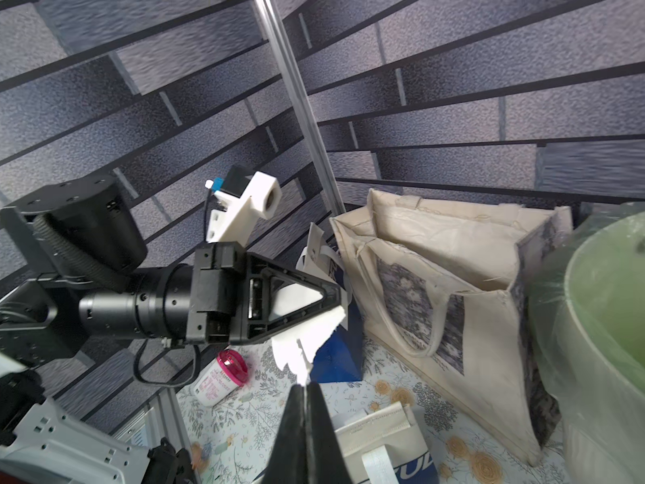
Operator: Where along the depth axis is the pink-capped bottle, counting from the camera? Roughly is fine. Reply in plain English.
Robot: The camera depth at the pink-capped bottle is 620 millimeters.
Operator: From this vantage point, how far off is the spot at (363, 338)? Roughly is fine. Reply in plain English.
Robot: The spot at (363, 338) lies at roughly 651 millimeters from the camera.
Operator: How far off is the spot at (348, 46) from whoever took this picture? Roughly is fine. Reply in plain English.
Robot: In camera coordinates, the spot at (348, 46) has a depth of 622 millimeters.
